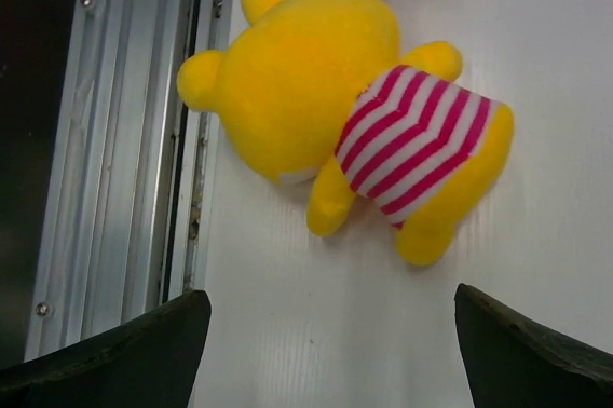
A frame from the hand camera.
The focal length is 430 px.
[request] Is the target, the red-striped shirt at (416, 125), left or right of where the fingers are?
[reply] right
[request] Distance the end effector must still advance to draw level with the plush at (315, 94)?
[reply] 11.3 cm
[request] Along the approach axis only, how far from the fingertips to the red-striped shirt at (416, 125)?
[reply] 9.0 cm
